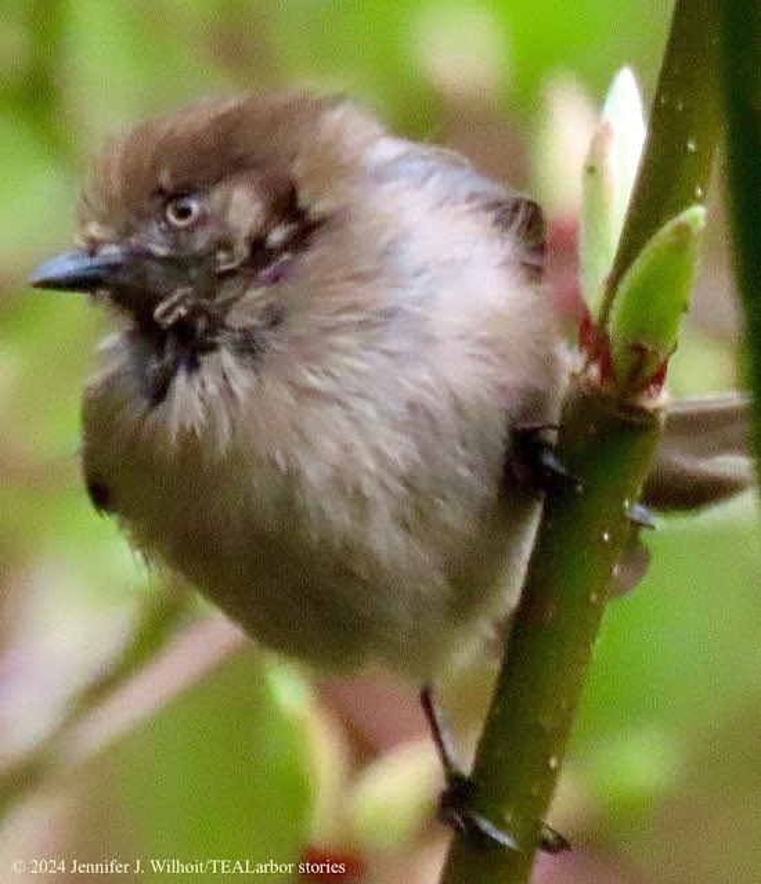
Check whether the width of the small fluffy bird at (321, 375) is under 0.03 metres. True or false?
false
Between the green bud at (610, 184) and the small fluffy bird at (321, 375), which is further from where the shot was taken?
The farther one is the small fluffy bird.
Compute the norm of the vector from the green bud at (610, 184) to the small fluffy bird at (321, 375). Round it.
I'd say 4 centimetres.
